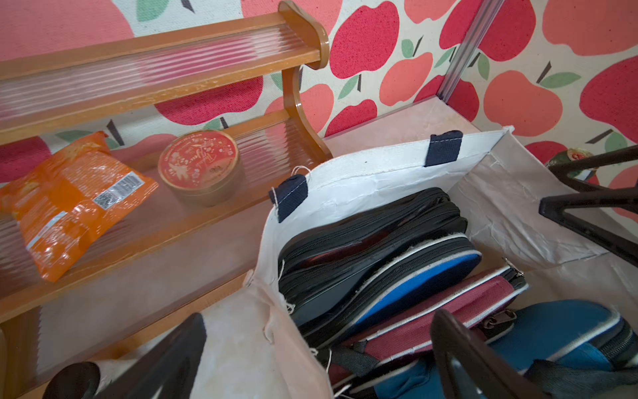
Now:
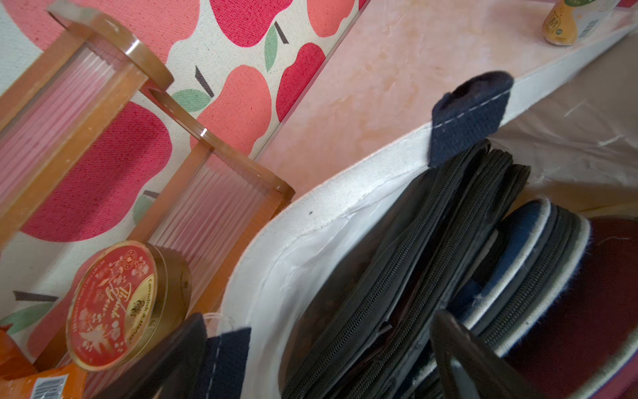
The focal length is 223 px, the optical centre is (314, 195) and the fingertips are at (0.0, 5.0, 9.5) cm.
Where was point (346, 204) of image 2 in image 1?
[383, 168]
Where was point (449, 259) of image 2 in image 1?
[406, 230]
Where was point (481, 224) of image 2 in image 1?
[430, 225]
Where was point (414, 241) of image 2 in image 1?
[392, 214]
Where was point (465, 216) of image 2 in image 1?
[423, 217]
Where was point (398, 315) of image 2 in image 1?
[367, 242]
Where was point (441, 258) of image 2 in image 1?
[402, 228]
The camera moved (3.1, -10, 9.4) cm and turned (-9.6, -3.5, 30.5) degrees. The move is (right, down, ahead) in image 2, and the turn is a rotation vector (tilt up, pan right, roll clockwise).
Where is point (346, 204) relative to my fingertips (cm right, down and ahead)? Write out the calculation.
Same point in image 1: (383, 168)
Lens distortion: small
Corrected for the turn = (383, 168) rotated by (9.6, 3.5, -30.5) degrees = (366, 92)
Disparity in y = 92 − 204 = -112 px
Pixels from centre = 92 − 195 = -103 px
Depth = (focal length × move down − pixels from centre × move ahead) ÷ disparity = (223 × (-10) − (-103) × 9.4) ÷ (-112) = (-2230 − (-968.2)) ÷ (-112) = -1261.8 ÷ (-112) = 11.3 cm
Right of the camera = (x − centre x) × depth ÷ focal length = (346 − 314) × 11.3 ÷ 223 = 1.6 cm
Down from the camera = (y − centre y) × depth ÷ focal length = (204 − 195) × 11.3 ÷ 223 = 0.5 cm
From the fingertips = (right, down, depth) − fingertips = (1.6, 0.5, 11.3) − (0.0, 5.0, 9.5) = (1.6, -4.5, 1.8) cm
Between the fingers? no
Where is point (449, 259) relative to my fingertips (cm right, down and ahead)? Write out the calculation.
Same point in image 1: (406, 230)
Lens distortion: small
Corrected for the turn = (406, 230) rotated by (9.6, 3.5, -30.5) degrees = (418, 138)
Disparity in y = 138 − 259 = -121 px
Pixels from centre = 138 − 195 = -57 px
Depth = (focal length × move down − pixels from centre × move ahead) ÷ disparity = (223 × (-10) − (-57) × 9.4) ÷ (-121) = (-2230 − (-535.8)) ÷ (-121) = -1694.2 ÷ (-121) = 14.0 cm
Right of the camera ≈ 8.4 cm
Down from the camera ≈ 3.7 cm
From the fingertips = (right, down, depth) − fingertips = (8.4, 3.7, 14.0) − (0.0, 5.0, 9.5) = (8.4, -1.3, 4.5) cm
Between the fingers? no
